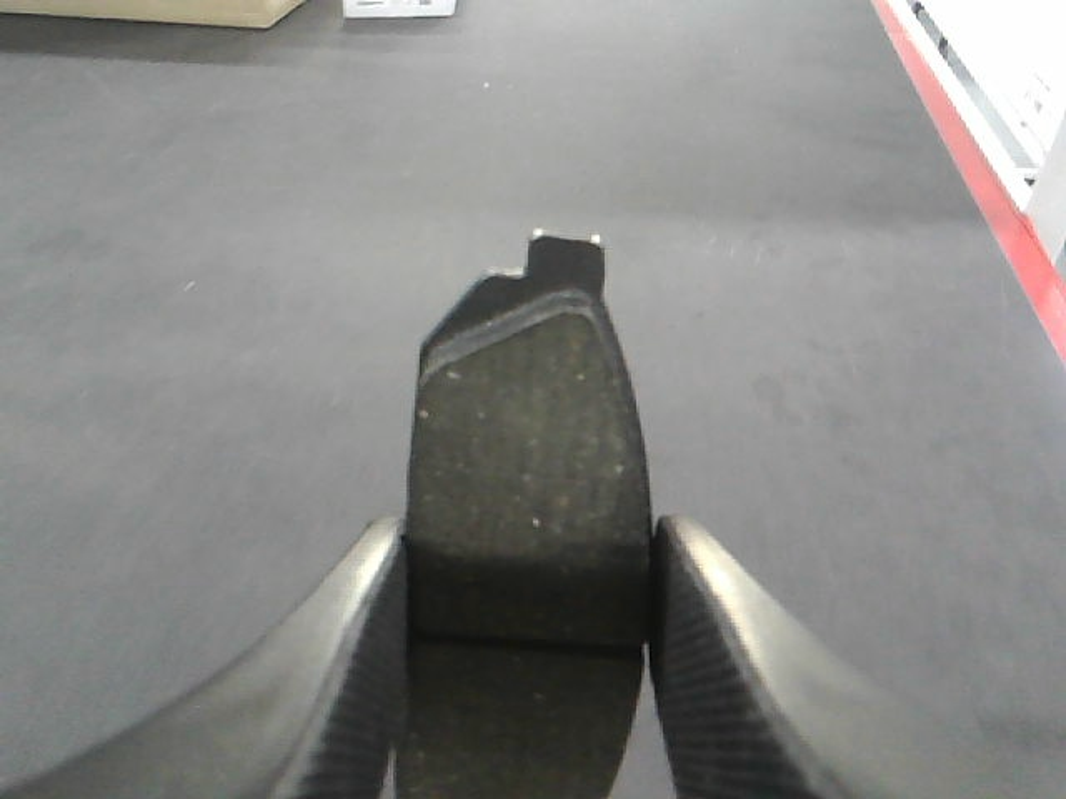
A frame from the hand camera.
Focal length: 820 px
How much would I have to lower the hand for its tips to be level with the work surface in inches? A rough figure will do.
Approx. 10 inches.
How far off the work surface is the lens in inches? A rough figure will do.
Approx. 14 inches.
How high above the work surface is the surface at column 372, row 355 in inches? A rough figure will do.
Approx. 0 inches.
